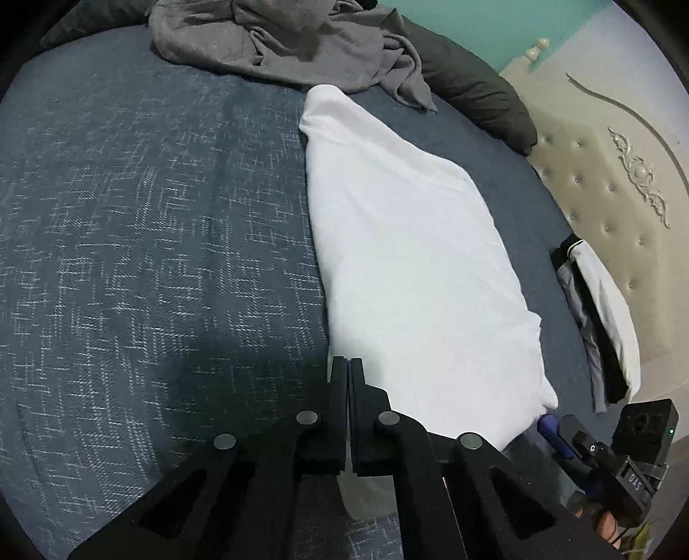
Taking the spot at (335, 450) as the reference, the spot at (288, 379) is farther away by 5.7 centimetres.
The spot at (205, 358) is at a depth of 10.5 centimetres.
Given the spot at (285, 228) and the spot at (194, 341), the farther one from the lens is the spot at (285, 228).
Of the spot at (471, 303) and the spot at (470, 96), the one with the larger depth is the spot at (470, 96).
